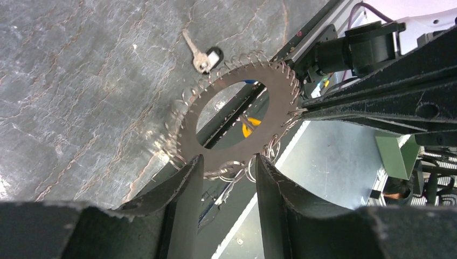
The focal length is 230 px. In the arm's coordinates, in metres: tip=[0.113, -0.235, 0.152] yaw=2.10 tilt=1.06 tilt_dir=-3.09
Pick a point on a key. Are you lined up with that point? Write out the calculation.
Key: pixel (200, 61)
Going straight down, the gripper lands at: (147, 147)
Offset right in the picture ≈ 0.068 m
Offset up in the picture ≈ 0.108 m
Picture right, in the arm's axes = (cos(yaw), sin(yaw)) = (cos(2.10), sin(2.10)) = (-0.505, 0.863)
Picture up, in the arm's axes = (-sin(yaw), cos(yaw)) = (-0.863, -0.505)
Move = offset right · picture right + offset up · picture up = 0.068 · (-0.505, 0.863) + 0.108 · (-0.863, -0.505) = (-0.128, 0.004) m
New position = tip + move = (0.113, -0.235) + (-0.128, 0.004) = (-0.015, -0.231) m
Length of the move = √((-0.128)² + 0.004²) = 0.128 m
Lined up (within 0.02 m)? 0.128 ≥ 0.02, so no
